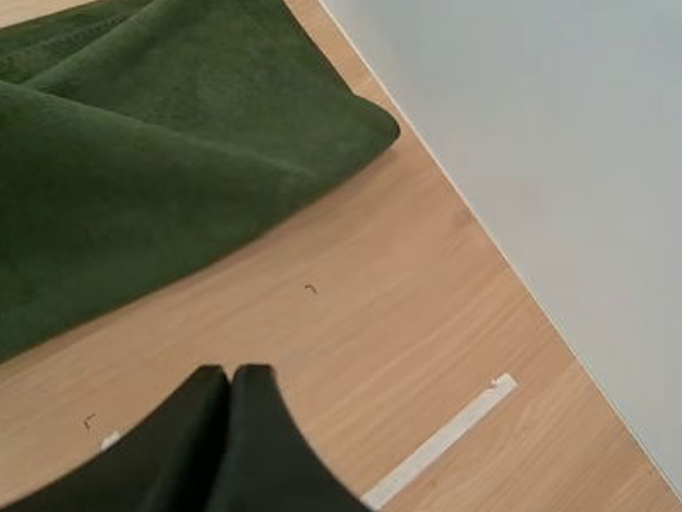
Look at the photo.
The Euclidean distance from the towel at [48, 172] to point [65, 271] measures 6.2 centimeters.
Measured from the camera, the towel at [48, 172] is 38.1 centimeters away.
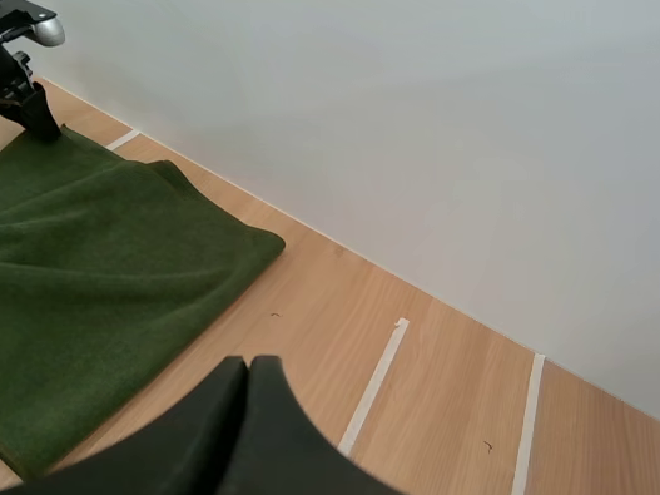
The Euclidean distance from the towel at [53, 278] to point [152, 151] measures 25.1 centimeters.
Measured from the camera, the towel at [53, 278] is 46.8 centimeters away.
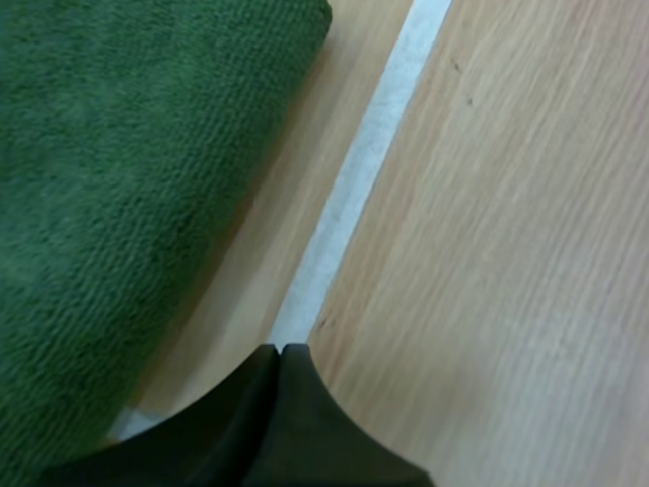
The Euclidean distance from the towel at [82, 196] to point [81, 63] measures 3.9 centimeters.
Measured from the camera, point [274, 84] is 12.4 centimeters away.
